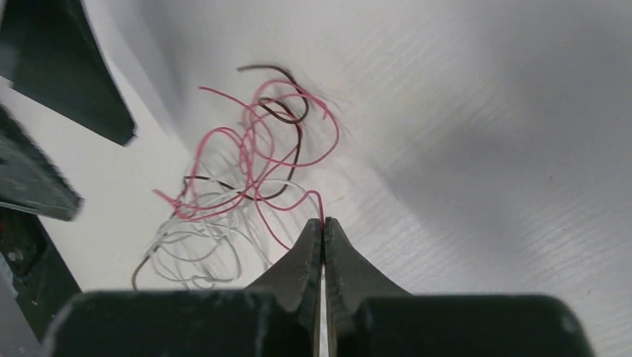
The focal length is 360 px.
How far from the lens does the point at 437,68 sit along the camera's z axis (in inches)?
6.38

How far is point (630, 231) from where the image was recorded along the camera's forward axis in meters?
0.138

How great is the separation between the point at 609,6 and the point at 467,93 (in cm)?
5.7

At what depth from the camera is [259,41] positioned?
0.670ft

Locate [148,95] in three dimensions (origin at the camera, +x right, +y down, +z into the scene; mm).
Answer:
(-119, -59, 255)

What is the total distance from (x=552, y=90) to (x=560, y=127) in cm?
1.6

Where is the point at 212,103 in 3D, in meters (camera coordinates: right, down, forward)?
(-0.066, -0.047, 0.228)

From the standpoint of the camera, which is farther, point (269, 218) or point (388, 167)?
point (269, 218)

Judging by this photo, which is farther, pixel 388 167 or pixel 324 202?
pixel 324 202

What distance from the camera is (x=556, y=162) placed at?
0.479 feet

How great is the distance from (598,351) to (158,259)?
28.2 centimetres

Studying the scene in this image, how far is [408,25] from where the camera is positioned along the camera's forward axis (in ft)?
0.543

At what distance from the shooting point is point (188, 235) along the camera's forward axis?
260 mm

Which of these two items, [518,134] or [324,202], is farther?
[324,202]

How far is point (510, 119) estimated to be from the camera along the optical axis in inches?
5.96

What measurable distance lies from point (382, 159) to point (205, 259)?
0.151 metres

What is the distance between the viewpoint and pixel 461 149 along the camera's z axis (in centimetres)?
16.3
